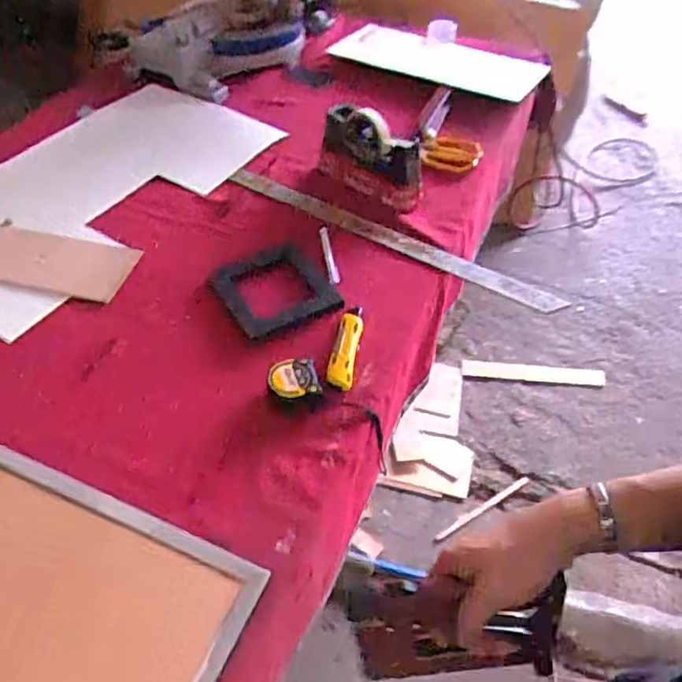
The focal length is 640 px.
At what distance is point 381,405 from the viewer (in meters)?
0.855

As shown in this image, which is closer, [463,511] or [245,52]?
[245,52]

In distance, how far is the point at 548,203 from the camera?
7.328 feet

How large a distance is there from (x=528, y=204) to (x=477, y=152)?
110.3 cm

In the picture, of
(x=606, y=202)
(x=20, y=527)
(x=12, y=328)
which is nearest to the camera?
(x=20, y=527)

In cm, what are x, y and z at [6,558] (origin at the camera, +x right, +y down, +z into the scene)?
(-36.8, 24.0, 70.0)

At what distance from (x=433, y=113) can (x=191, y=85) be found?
20.14 inches

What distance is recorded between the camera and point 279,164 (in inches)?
47.13

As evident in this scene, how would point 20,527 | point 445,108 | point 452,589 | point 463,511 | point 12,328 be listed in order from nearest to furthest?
point 452,589 → point 20,527 → point 12,328 → point 445,108 → point 463,511

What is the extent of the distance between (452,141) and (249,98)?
0.431m

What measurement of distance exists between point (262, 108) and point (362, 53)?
622 millimetres

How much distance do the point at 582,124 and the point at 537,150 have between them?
0.494 m

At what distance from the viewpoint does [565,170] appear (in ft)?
8.166

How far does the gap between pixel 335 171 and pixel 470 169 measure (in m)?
0.273

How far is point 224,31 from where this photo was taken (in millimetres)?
1446

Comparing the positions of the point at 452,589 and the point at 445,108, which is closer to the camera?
the point at 452,589

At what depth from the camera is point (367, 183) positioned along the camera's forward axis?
1.054 m

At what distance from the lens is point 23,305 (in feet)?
3.029

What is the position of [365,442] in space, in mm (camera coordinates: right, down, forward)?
(30, 125, 787)

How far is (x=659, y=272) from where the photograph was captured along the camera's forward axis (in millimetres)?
2201

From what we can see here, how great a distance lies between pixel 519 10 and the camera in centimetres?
213.0

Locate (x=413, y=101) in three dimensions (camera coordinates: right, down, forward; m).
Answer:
(0.147, -0.483, 1.284)

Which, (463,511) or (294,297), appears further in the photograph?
(463,511)
